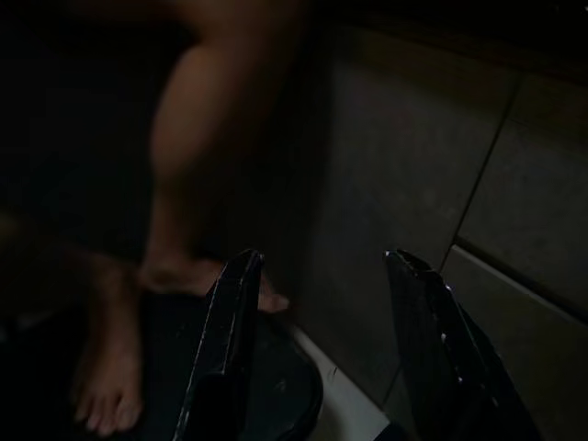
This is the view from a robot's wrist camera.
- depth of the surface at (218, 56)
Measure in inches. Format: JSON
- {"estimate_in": 13.3}
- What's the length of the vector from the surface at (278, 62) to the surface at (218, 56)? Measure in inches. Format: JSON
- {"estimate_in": 2.3}
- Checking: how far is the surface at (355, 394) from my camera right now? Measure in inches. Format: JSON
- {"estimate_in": 29.2}
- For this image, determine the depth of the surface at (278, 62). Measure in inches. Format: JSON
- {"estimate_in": 14.2}
